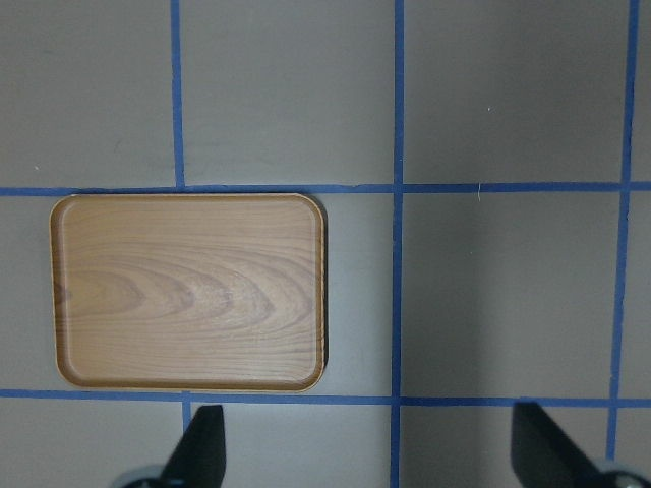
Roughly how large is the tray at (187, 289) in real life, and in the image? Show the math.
Actual size ~ 31.6 cm
Opposite edges: (53, 293), (327, 293)
Size in pixels = 327 - 53 = 274 px
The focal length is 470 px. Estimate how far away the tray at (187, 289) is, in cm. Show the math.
Distance = focal length * actual size / size in pixels = 470 * 31.6 / 274 = 54.2 cm
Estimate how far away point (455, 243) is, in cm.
51.7
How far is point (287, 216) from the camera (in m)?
0.52
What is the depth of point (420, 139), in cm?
50.9
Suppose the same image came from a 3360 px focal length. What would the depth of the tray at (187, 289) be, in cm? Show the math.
Distance = focal length * actual size / size in pixels = 3360 * 31.6 / 274 = 387.5 cm
